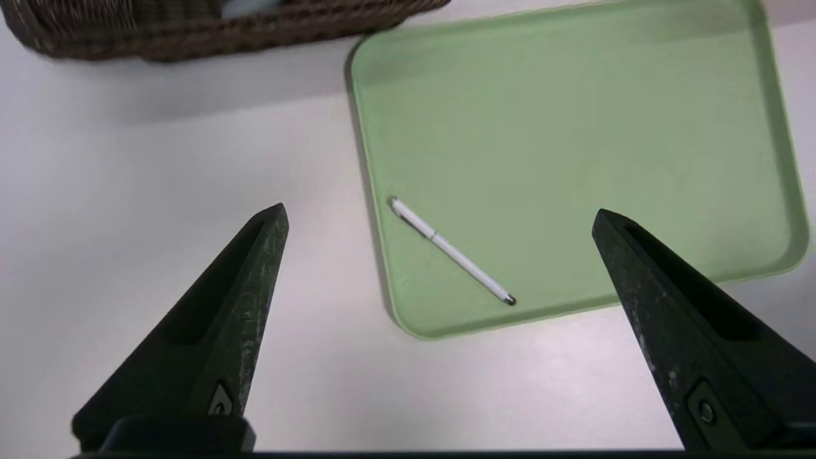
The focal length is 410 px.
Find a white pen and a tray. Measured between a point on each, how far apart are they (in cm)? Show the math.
White pen: pixel (400, 209), depth ≈ 35.6 cm
Tray: pixel (545, 115), depth ≈ 37.3 cm
Gap in the image plane ≈ 15.7 cm
Depth gap = 37.3 − 35.6 = 1.7 cm
Straight-line distance = √(gap in the image plane² + depth gap²) = √(15.7² + 1.7²) = 15.8 cm
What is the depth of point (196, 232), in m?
0.35
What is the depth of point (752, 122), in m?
0.39
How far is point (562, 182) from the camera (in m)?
0.37
